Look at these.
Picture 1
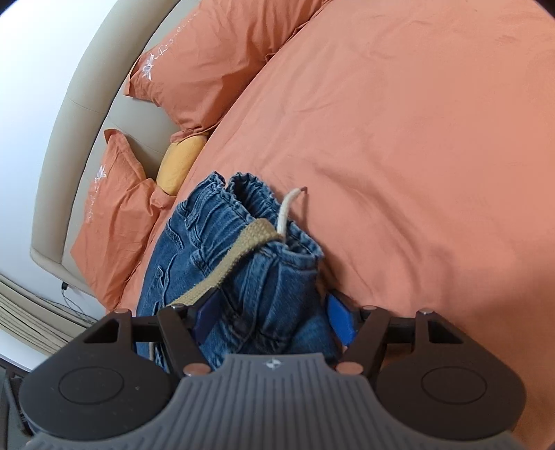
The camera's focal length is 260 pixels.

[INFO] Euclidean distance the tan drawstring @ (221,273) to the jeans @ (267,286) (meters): 0.027
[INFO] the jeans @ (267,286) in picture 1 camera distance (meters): 0.120
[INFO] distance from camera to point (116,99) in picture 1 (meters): 0.751
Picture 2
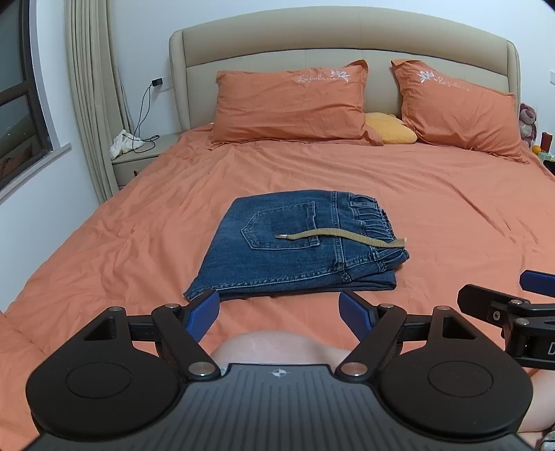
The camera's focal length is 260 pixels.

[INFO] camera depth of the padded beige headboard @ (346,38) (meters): 0.964
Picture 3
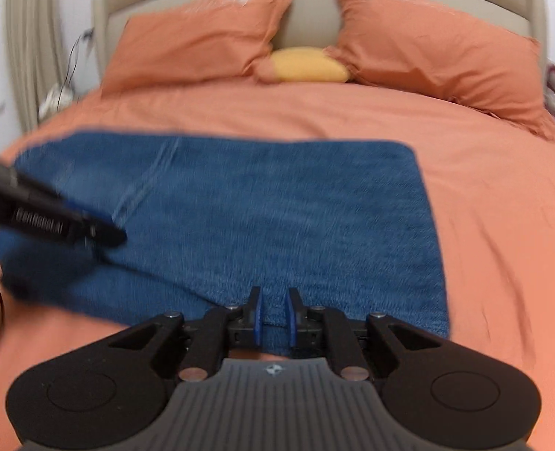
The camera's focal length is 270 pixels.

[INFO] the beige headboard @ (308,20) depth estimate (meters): 0.710
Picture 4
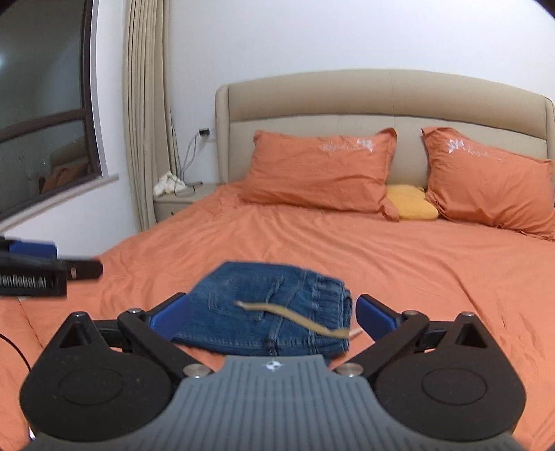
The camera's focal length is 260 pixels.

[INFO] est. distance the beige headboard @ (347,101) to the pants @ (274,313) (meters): 1.114
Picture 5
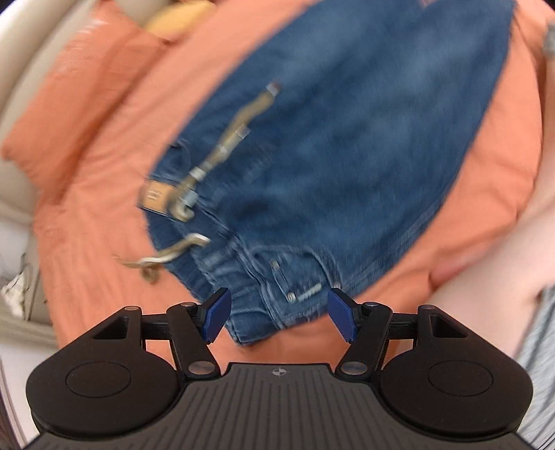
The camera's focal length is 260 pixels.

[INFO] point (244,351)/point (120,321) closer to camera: point (120,321)
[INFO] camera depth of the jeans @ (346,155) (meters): 0.252
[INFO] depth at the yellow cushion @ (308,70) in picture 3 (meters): 0.609
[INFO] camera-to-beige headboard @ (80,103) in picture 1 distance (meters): 0.720
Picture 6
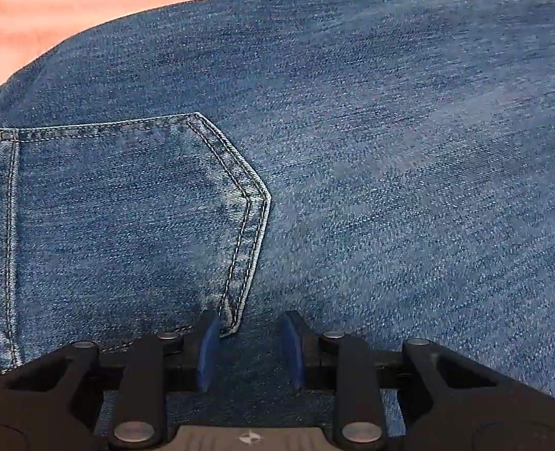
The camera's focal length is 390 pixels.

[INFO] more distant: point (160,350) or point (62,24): point (62,24)
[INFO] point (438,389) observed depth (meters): 0.072
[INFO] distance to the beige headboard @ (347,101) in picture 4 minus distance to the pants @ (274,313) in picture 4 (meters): 0.685
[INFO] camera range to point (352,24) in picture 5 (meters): 0.329
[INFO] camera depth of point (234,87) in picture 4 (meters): 1.363
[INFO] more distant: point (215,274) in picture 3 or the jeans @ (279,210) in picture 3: jeans @ (279,210) in picture 3
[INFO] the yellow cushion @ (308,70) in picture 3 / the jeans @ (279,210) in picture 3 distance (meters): 0.557
